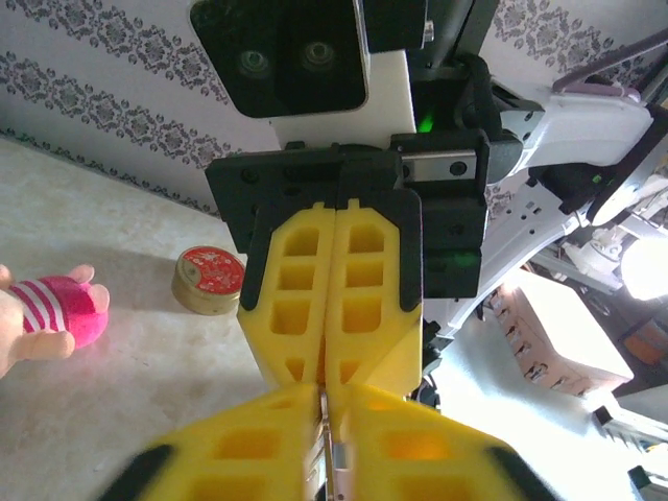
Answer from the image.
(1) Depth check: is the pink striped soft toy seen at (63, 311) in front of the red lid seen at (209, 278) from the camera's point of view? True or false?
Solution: true
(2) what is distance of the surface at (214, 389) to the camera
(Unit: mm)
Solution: 471
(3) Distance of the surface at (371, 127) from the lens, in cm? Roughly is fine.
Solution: 15
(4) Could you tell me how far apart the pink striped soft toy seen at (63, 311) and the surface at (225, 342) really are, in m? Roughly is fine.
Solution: 0.19
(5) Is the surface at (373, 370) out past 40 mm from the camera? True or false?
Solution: true
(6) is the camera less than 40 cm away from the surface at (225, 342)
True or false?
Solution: false
